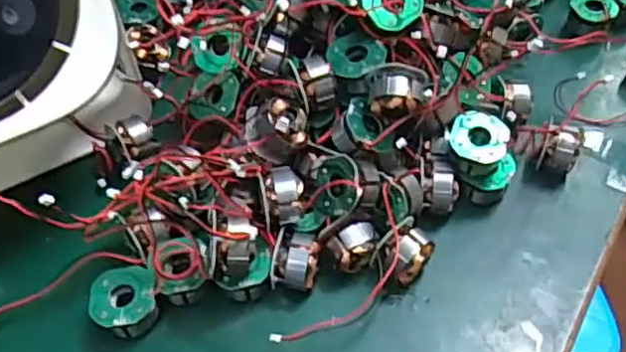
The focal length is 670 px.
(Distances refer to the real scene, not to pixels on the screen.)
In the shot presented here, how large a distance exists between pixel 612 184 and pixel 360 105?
161 mm

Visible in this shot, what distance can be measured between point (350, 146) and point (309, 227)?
0.156 feet

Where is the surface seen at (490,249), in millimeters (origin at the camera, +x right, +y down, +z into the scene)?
(98, 41, 364)

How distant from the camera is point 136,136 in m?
0.39

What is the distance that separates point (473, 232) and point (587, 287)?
67 millimetres

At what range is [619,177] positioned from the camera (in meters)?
0.39

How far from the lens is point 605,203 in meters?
0.37

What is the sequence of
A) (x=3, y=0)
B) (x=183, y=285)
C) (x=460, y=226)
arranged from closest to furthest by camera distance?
(x=3, y=0) → (x=183, y=285) → (x=460, y=226)

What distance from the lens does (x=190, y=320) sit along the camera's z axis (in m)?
0.34

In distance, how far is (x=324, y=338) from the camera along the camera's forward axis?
1.088ft

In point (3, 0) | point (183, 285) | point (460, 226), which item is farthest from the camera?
point (460, 226)

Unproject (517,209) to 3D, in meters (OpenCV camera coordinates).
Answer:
(0.118, 0.019, 0.378)

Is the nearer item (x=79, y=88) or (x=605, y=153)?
(x=79, y=88)

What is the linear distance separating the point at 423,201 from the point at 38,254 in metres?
0.21

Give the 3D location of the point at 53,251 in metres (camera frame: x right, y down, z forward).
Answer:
(-0.142, 0.041, 0.375)

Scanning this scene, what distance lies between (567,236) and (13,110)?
29.2cm

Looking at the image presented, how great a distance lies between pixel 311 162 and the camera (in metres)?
0.35

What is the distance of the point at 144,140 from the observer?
15.33 inches

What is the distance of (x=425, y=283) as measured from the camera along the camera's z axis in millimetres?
351

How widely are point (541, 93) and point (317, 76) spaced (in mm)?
178

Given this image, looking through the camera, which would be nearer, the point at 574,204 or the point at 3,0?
the point at 3,0

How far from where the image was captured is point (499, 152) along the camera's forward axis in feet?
1.14

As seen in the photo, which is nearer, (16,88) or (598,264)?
(16,88)
